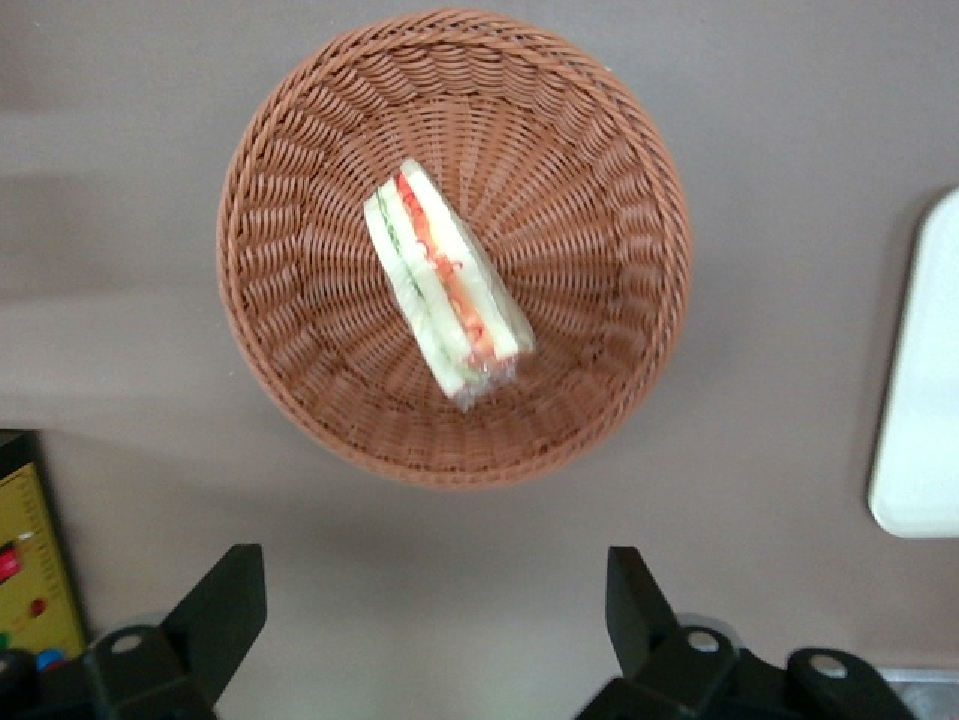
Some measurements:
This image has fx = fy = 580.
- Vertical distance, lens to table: 41.0 centimetres
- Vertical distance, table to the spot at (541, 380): 1.6 centimetres
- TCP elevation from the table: 27.4 centimetres
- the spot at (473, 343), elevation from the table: 12.3 centimetres
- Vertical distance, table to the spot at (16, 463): 2.4 centimetres
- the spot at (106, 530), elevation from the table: 0.0 centimetres
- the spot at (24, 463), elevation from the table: 1.8 centimetres
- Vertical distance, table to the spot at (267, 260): 3.2 centimetres
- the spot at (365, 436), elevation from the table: 4.2 centimetres
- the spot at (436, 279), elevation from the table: 9.4 centimetres
